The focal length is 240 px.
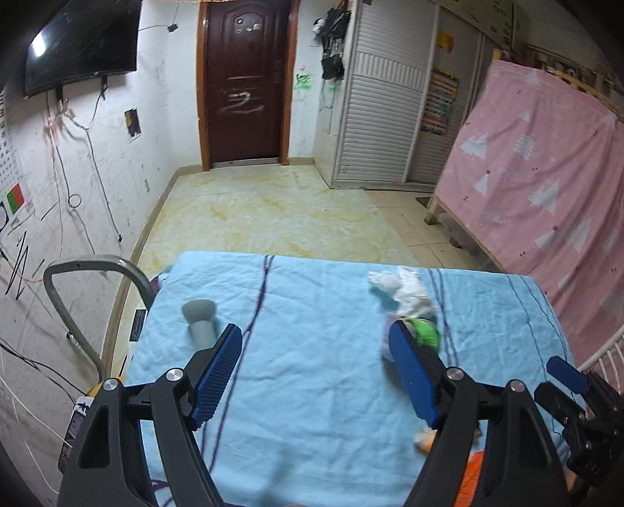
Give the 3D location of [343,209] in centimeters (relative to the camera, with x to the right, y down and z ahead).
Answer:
(22.7, -43.2, 179.9)

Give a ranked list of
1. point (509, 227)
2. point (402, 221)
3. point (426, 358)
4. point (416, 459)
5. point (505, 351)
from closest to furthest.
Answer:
point (426, 358), point (416, 459), point (505, 351), point (509, 227), point (402, 221)

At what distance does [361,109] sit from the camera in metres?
1.551

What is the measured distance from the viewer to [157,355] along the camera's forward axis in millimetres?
172

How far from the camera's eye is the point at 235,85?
5.581 ft

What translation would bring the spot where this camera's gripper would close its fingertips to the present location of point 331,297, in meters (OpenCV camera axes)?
(0.019, -0.003, 0.113)

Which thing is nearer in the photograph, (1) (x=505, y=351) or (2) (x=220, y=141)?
(1) (x=505, y=351)

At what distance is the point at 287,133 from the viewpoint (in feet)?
6.972

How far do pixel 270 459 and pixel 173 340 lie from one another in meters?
0.133

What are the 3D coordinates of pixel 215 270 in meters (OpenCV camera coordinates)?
(-0.108, 0.005, 0.250)

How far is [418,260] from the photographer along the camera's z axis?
4.809ft

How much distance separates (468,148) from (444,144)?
83.6 cm

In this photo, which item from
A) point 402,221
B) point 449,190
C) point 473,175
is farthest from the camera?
point 402,221

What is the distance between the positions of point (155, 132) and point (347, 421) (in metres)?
2.169

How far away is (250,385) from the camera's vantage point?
170 mm

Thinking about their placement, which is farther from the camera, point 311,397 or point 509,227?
point 509,227

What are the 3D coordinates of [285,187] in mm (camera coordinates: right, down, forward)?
(-242, -681, 1983)

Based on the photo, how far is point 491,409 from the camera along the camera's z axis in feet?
0.177

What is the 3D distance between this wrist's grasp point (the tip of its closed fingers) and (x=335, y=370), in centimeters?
8.1

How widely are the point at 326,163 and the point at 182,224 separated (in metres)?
1.328

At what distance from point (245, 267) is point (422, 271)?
217mm

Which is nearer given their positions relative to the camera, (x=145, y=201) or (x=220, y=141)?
(x=145, y=201)

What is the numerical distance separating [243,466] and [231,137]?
8.299 ft

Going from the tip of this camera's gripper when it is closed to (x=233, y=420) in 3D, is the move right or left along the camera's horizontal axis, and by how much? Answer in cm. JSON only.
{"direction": "left", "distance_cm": 6.0}

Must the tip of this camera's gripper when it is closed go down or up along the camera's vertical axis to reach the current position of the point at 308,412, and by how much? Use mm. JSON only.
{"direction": "down", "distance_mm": 78}

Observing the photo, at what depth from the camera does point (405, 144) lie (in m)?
1.837

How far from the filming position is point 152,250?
1.299 meters
